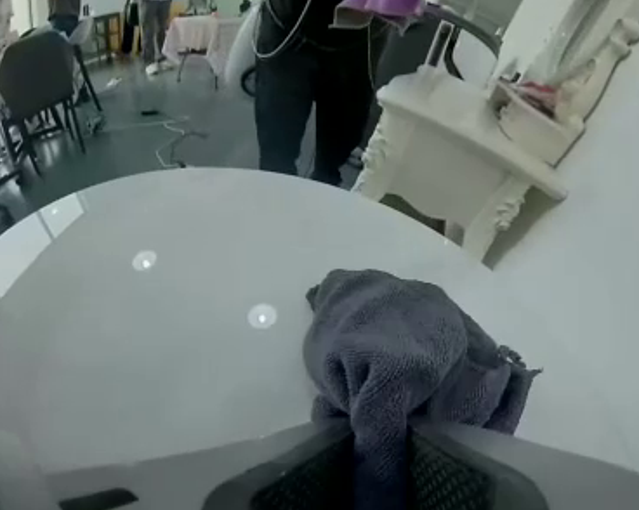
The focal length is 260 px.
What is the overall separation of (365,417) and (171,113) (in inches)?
100.02

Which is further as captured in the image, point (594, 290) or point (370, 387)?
point (594, 290)

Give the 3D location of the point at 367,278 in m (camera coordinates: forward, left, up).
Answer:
(0.128, -0.023, -0.011)

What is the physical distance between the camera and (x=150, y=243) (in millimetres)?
160

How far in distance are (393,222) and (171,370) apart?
0.177 metres

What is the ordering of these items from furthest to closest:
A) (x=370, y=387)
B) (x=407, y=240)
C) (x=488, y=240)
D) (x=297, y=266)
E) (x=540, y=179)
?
(x=488, y=240), (x=540, y=179), (x=407, y=240), (x=297, y=266), (x=370, y=387)

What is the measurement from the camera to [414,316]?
4.25 inches

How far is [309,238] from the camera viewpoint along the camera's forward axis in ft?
0.589

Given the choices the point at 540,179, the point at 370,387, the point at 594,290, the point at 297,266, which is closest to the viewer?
the point at 370,387

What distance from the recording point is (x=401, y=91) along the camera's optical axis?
0.534 metres

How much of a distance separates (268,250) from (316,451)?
12.0 cm

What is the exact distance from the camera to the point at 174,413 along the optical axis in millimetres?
99

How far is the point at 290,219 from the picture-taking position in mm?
190

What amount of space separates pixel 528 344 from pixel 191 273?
8.98 inches

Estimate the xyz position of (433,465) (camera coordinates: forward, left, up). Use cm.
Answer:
(6.5, -3.5, -7.1)

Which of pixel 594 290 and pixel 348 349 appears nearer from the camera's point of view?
pixel 348 349

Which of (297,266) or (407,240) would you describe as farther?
(407,240)

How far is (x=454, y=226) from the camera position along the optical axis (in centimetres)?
63.5

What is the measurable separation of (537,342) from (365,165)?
1.777ft

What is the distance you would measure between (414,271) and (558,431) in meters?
0.149

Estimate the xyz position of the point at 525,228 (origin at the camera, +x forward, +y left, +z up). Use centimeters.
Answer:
(53.1, -50.5, 8.3)

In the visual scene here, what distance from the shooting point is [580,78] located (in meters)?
0.394

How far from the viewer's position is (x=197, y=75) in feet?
8.090
